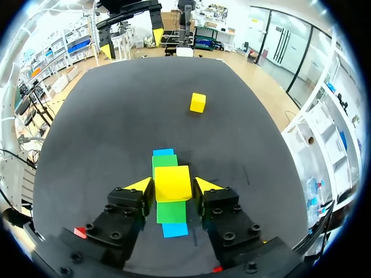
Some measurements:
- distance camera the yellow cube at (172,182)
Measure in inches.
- Its depth is about 3.8 inches.
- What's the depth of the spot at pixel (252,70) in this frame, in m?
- Close to 2.561 meters.
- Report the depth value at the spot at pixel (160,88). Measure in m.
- Somewhere near 0.321 meters.
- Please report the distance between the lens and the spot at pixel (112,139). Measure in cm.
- The depth is 21.7 centimeters.
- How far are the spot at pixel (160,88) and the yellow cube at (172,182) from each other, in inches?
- Looks like 11.2 inches.
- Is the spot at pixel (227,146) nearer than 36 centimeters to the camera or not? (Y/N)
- Y
